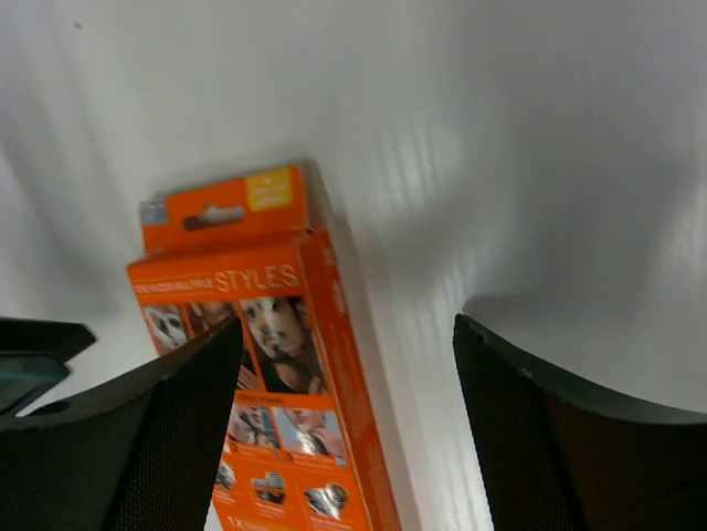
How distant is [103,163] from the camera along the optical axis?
0.22 m

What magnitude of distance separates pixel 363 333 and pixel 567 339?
73 millimetres

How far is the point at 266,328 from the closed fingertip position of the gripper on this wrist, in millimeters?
32

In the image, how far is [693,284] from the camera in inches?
4.52

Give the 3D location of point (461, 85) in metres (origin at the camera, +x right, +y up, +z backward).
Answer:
(0.032, 0.053, -0.127)

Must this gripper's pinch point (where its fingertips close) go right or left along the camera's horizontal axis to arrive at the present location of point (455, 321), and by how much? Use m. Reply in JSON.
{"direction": "right", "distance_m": 0.038}

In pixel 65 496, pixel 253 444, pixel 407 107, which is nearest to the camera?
pixel 65 496

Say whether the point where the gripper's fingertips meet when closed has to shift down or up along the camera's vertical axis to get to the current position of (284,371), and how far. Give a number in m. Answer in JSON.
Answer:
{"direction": "down", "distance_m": 0.019}

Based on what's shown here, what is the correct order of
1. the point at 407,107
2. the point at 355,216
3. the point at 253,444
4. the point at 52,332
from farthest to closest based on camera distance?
the point at 52,332 → the point at 253,444 → the point at 355,216 → the point at 407,107

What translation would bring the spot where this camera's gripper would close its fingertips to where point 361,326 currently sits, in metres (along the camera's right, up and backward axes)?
(0.006, -0.003, -0.023)

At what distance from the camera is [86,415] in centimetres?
6.8

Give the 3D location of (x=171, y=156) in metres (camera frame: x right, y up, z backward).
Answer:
(-0.081, 0.049, -0.192)

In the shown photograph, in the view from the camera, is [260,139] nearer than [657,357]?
No

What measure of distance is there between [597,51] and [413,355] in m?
0.11

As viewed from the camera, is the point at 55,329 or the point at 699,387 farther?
the point at 55,329

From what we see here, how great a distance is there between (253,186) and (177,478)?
10.5 cm

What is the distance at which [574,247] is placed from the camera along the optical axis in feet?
0.41

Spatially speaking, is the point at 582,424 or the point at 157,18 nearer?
the point at 582,424

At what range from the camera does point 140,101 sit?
0.626 ft

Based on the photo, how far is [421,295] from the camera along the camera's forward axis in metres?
0.15

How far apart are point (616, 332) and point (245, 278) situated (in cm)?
12.3

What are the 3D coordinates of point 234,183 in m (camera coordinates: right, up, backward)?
(-0.046, 0.033, -0.170)

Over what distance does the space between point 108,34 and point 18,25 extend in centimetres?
6.9

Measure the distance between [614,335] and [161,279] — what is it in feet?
0.56

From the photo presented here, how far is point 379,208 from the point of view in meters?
0.15

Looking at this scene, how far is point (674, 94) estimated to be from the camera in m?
0.10

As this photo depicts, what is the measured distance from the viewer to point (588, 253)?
12.5 cm
